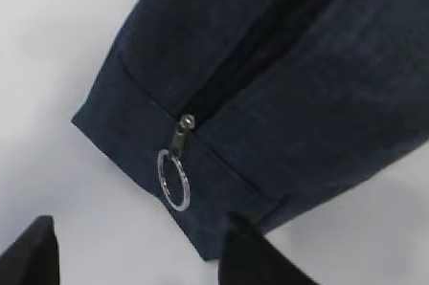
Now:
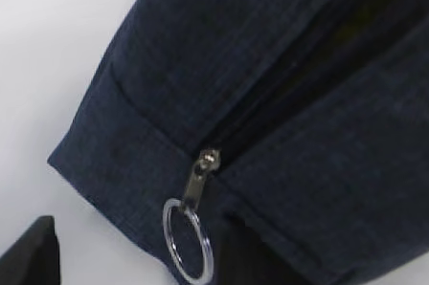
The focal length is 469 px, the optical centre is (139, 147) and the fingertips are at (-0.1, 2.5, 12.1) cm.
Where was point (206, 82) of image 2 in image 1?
[184, 68]
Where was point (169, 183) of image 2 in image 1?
[160, 137]
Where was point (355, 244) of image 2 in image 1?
[284, 178]
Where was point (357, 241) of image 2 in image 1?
[285, 176]
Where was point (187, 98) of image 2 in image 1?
[171, 78]
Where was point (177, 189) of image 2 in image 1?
[166, 142]
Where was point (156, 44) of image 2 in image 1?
[150, 42]
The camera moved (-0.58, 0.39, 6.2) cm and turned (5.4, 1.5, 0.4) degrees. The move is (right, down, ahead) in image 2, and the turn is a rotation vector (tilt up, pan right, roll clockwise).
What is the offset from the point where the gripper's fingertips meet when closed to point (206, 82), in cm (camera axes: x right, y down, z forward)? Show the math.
Match in image 1: (184, 68)
Lens distortion: small
With the camera's turn undone = (184, 68) rotated by (-5.4, -1.5, -0.4) degrees = (171, 113)
Shift in x = 171 − 206 = -35 px
Pixels from centre = 171 − 139 = 32 px
Depth = (focal length × move right − pixels from centre × move ahead) ÷ shift = (469 × (-0.58) − 32 × 6.2) ÷ (-35) = (-272.02 − 198.4) ÷ (-35) = -470.42 ÷ (-35) = 13.4 cm
Right of the camera = (x − centre x) × depth ÷ focal length = (206 − 139) × 13.4 ÷ 469 = 1.9 cm
Down from the camera = (y − centre y) × depth ÷ focal length = (82 − 147) × 13.4 ÷ 469 = -1.9 cm
Offset = (right, down, depth) − fingertips = (1.9, -1.9, 13.4) − (-0.1, 2.5, 12.1) = (2.0, -4.4, 1.3) cm
Would the fingertips close on that exact spot? no
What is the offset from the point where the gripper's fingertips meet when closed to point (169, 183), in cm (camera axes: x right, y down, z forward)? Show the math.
Match in image 1: (160, 137)
Lens distortion: small
With the camera's turn undone = (160, 137) rotated by (-5.4, -1.5, -0.4) degrees = (148, 181)
Shift in x = 148 − 169 = -21 px
Pixels from centre = 148 − 139 = 9 px
Depth = (focal length × move right − pixels from centre × move ahead) ÷ shift = (469 × (-0.58) − 9 × 6.2) ÷ (-21) = (-272.02 − 55.8) ÷ (-21) = -327.82 ÷ (-21) = 15.6 cm
Right of the camera = (x − centre x) × depth ÷ focal length = (169 − 139) × 15.6 ÷ 469 = 1.0 cm
Down from the camera = (y − centre y) × depth ÷ focal length = (183 − 147) × 15.6 ÷ 469 = 1.2 cm
Offset = (right, down, depth) − fingertips = (1.0, 1.2, 15.6) − (-0.1, 2.5, 12.1) = (1.1, -1.3, 3.5) cm
Would the fingertips close on that exact spot? no
